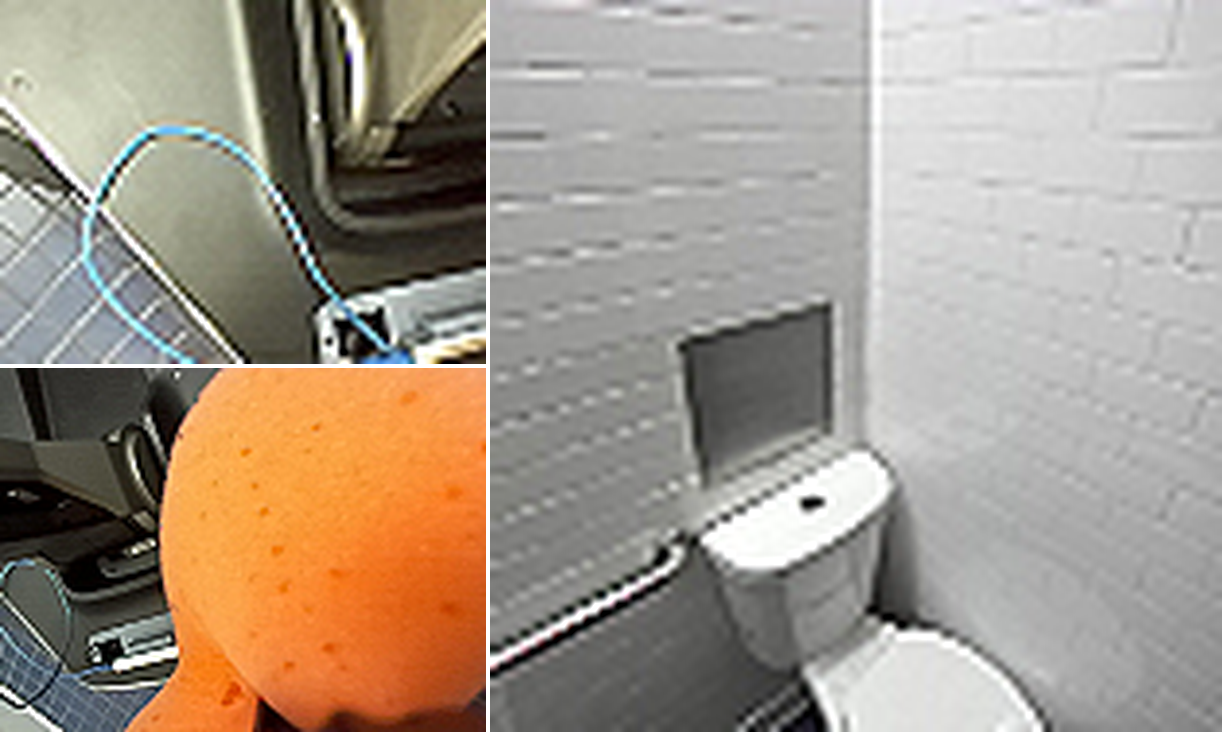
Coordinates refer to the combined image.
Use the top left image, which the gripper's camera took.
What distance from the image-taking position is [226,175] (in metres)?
0.391

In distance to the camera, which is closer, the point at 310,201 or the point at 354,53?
the point at 354,53

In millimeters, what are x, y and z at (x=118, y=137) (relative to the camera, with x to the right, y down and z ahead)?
(-78, -28, 379)

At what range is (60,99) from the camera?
37.3 centimetres

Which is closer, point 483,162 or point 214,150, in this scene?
point 214,150

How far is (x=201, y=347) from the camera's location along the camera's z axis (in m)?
0.724

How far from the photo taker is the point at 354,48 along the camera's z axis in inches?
12.87

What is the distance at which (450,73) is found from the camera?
0.279 m

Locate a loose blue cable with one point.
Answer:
(189, 162)

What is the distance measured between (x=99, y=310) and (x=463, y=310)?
1.453ft

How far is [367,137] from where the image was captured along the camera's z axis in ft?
1.123

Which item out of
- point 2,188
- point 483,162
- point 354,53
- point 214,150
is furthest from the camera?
point 2,188

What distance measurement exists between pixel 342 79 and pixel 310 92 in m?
0.029

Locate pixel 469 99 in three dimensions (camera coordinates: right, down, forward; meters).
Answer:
(0.111, -0.041, 0.274)

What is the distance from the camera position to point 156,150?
38.3 centimetres

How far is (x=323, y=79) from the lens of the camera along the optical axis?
14.68 inches

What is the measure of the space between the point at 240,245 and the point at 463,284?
17.7 cm

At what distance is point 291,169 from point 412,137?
0.279 feet
